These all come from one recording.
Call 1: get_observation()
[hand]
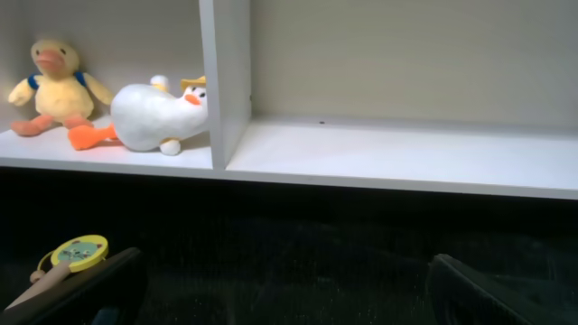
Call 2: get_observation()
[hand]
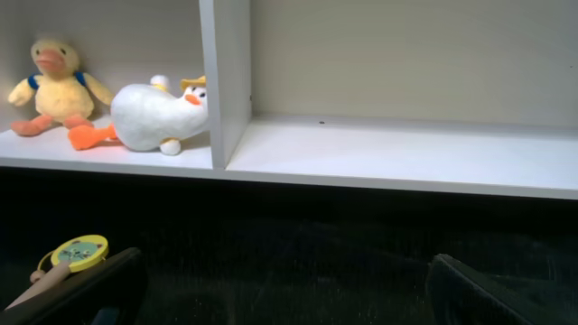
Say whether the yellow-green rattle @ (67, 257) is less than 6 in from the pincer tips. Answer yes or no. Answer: No
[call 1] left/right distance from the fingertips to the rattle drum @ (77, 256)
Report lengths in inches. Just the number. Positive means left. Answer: +8.4
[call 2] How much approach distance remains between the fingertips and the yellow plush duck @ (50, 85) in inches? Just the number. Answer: 11.7
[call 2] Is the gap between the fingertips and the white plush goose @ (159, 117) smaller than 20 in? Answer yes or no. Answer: Yes
